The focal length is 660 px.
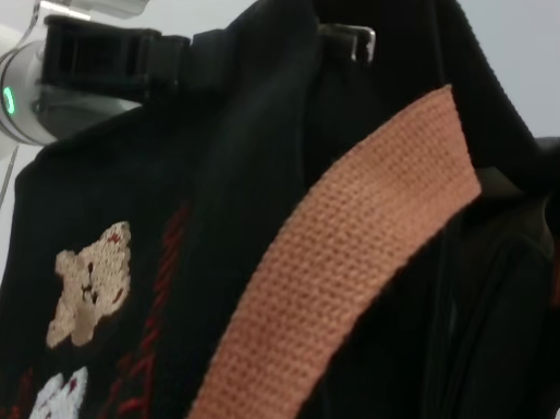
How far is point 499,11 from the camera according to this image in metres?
0.763

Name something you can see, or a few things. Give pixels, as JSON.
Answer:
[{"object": "bag", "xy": [256, 202]}, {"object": "zipper", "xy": [350, 38]}]

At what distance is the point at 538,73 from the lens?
699mm

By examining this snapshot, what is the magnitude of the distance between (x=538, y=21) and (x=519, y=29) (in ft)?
0.079

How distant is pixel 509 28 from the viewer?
2.443 feet

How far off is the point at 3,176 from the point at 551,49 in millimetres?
614

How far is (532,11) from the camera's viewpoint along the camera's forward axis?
0.724 m

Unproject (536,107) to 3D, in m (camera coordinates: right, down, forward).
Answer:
(0.268, -0.107, 0.691)

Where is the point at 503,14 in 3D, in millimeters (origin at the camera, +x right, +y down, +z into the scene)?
(257, -224, 756)

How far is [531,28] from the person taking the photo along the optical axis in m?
0.720

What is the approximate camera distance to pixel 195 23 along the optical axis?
83.2 centimetres

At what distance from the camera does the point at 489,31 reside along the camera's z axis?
2.519ft

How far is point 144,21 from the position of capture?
2.622 feet
